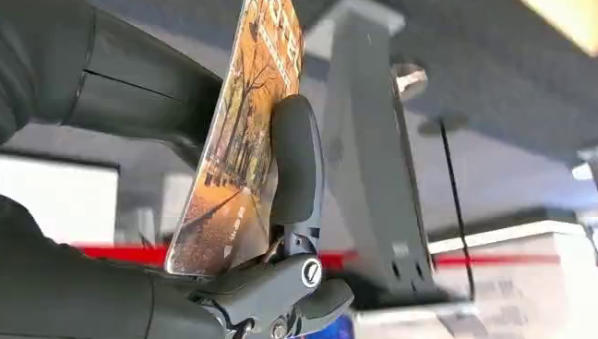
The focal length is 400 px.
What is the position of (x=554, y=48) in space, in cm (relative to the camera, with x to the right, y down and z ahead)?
(105.8, -50.2, 175.9)

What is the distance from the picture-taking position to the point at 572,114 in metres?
2.352

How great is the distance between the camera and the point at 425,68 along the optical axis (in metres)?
1.822

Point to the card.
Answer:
(243,151)

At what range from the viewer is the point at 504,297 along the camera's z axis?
14.669 ft

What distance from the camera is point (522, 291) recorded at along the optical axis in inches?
170.67

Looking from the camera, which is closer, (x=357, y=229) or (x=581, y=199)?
(x=357, y=229)

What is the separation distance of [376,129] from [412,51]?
1.896ft

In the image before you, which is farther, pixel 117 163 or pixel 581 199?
pixel 581 199

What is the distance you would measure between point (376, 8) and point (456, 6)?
0.307 metres

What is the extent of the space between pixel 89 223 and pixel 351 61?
1915mm

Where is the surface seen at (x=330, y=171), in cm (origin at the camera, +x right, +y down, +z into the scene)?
(10.3, 0.8, 134.5)

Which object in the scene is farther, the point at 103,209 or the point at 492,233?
the point at 492,233

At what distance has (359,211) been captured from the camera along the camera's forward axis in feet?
3.921

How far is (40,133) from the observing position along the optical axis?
2.084 m

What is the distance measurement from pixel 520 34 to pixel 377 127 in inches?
31.71

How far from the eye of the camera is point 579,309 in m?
4.000

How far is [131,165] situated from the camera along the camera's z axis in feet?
8.456
